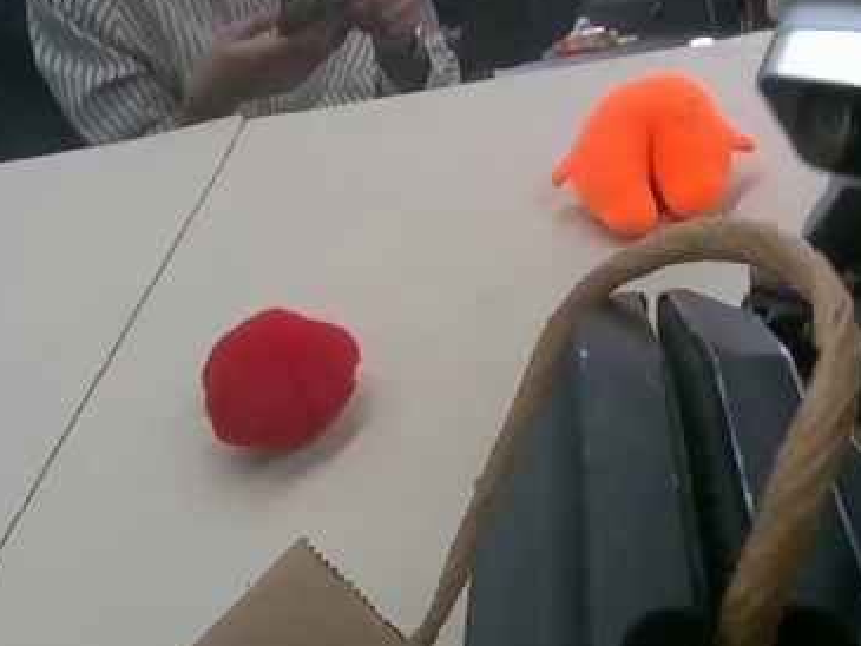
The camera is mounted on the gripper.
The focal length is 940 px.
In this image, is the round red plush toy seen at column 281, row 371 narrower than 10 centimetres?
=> Yes.
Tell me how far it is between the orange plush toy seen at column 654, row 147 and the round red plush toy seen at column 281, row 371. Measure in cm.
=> About 22.9 centimetres.
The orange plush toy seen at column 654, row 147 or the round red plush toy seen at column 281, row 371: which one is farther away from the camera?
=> The orange plush toy.
